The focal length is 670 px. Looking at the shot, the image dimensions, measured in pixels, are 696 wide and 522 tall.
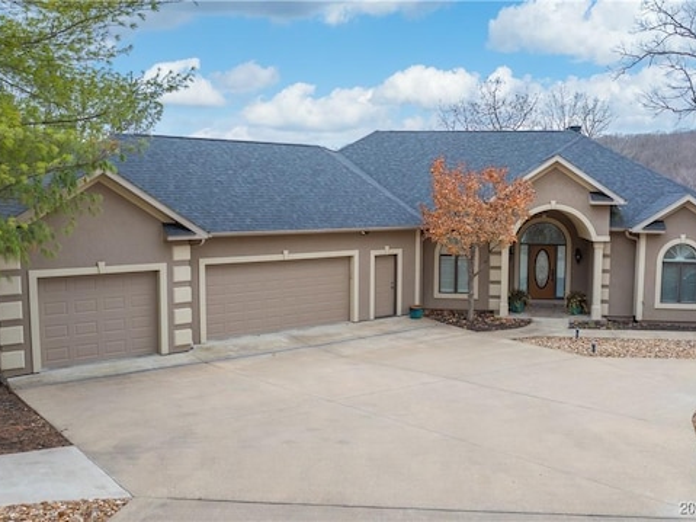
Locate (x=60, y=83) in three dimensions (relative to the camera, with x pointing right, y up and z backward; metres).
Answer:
(-4.19, 2.59, -10.03)

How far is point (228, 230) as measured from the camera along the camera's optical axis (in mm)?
15639

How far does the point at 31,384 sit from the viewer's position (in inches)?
484

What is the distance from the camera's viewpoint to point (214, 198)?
665 inches

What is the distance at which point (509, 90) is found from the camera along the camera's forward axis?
139ft

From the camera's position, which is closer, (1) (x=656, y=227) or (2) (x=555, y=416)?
(2) (x=555, y=416)

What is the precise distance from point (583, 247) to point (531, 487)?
1477cm

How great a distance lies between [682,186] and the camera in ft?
66.6

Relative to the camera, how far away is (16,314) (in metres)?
12.6

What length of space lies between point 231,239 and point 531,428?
29.3 feet

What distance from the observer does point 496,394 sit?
447 inches

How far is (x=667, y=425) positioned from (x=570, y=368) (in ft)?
12.0

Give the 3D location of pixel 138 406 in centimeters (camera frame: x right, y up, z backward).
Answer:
(-334, -232, -1090)

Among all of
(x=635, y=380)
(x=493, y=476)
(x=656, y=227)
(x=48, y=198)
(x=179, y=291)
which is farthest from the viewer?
(x=656, y=227)

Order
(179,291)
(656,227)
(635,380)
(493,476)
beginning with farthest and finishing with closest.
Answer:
(656,227) > (179,291) > (635,380) > (493,476)

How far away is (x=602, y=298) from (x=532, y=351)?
204 inches

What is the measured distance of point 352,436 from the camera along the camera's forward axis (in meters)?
9.18

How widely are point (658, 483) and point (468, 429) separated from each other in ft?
8.93

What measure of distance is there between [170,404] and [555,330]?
10.6 meters

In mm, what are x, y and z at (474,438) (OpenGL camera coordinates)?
(1736, -2433, -9076)

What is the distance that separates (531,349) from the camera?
49.6 feet

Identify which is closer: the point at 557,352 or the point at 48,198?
the point at 48,198
